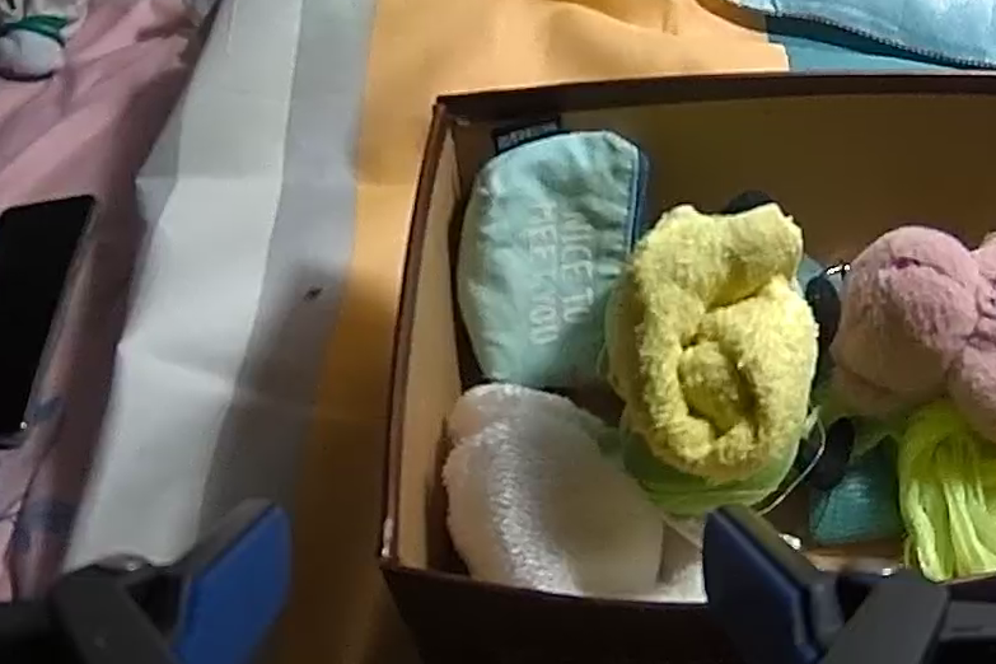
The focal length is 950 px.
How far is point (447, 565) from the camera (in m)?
0.295
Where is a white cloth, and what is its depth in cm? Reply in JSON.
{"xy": [556, 514], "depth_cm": 27.3}
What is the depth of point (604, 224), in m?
0.375
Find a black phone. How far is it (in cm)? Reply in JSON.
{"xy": [9, 323], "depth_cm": 46.8}
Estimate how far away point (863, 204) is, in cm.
40.2
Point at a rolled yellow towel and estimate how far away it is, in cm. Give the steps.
Pixel: (721, 361)
Edge pixels: (708, 216), (715, 480)
Apparent size = √((715 − 708)² + (480 − 216)²) = 264 px
True size ≈ 7.4 cm
Depth = focal length × true size ÷ apparent size = 950 × 7.4 ÷ 264 = 26.6 cm
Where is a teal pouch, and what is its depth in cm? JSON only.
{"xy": [543, 272], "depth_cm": 37.8}
